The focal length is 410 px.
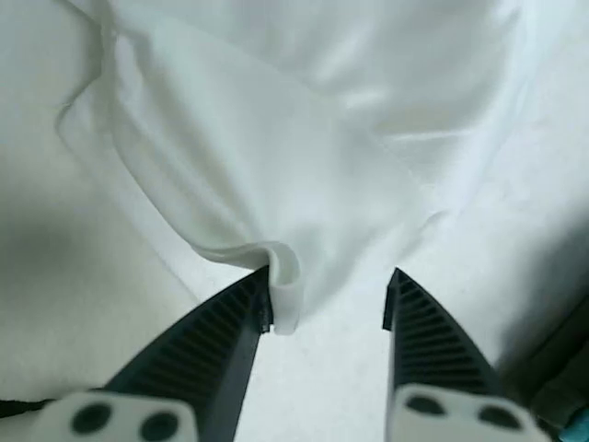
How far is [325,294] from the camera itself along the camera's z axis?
0.177m

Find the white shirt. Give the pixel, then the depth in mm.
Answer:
(277, 148), 167 mm

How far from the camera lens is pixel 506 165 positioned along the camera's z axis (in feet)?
0.595

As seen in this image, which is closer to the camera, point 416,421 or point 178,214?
point 416,421

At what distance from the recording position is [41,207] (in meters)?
0.161

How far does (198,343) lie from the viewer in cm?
9.6

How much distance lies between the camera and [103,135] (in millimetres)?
158

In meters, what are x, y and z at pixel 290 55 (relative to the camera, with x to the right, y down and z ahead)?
(-0.005, -0.064, 0.160)

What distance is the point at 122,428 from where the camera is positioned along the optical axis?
0.069m

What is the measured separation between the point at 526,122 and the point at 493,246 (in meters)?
0.056

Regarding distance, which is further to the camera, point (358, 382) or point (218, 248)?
point (358, 382)

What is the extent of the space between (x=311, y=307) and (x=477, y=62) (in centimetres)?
12.2

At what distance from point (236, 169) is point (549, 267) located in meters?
0.152

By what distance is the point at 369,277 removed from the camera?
180mm

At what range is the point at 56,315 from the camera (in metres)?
0.171

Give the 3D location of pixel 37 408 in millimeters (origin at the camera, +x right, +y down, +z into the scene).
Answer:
(-115, 81, 178)

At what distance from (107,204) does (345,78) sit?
0.348ft
